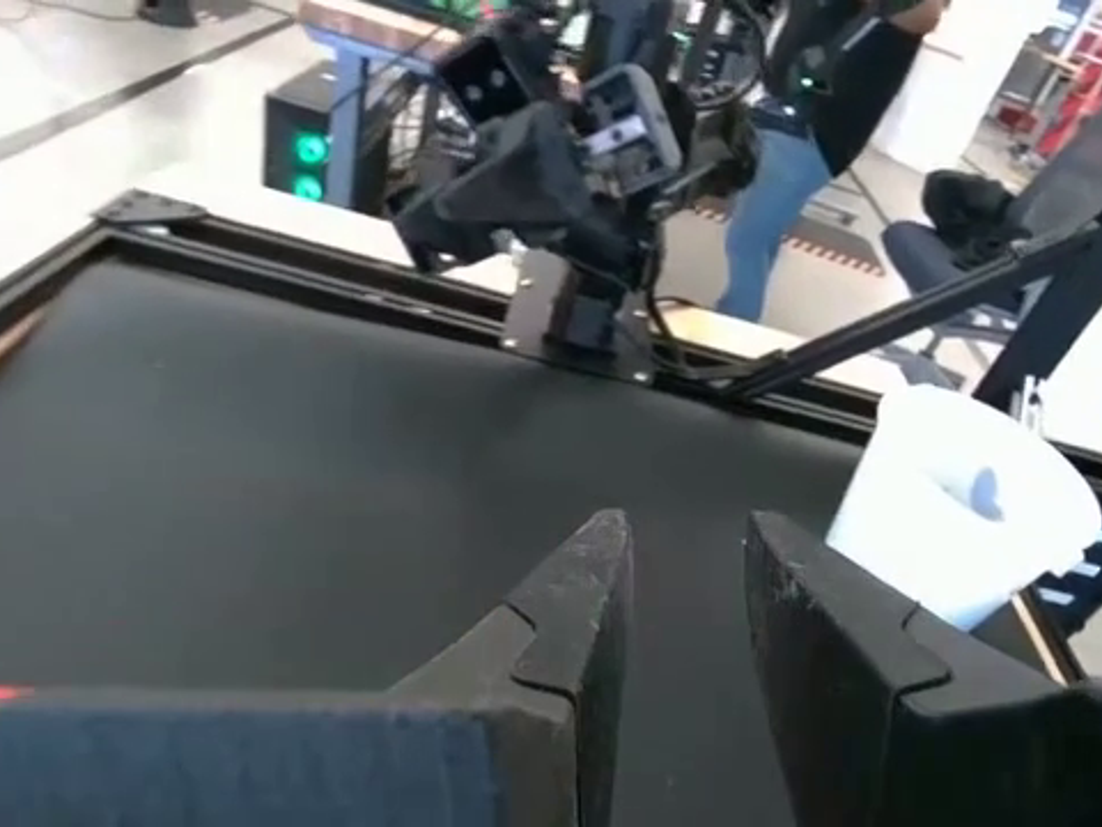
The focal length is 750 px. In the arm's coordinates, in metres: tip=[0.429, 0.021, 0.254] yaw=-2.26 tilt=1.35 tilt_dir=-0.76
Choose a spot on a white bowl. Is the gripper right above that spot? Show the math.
White bowl: at (956, 518)
Spot straight below the gripper: below the picture
Error right in the picture ≈ 0.231 m
Error up in the picture ≈ 0.248 m
Picture right, in the arm's axes = (cos(yaw), sin(yaw)) = (cos(-2.26), sin(-2.26)) = (-0.636, -0.772)
Picture up, in the arm's axes = (-sin(yaw), cos(yaw)) = (0.772, -0.636)
Move = error right * picture right + error up * picture up = 0.231 * (-0.636, -0.772) + 0.248 * (0.772, -0.636) = (0.045, -0.336) m
Target = tip + move = (0.429, 0.021) + (0.045, -0.336) = (0.474, -0.315) m
Length of the move = sqrt(0.045^2 + (-0.336)^2) = 0.339 m
Lined up (within 0.02 m)? 0.339 >= 0.02, so no
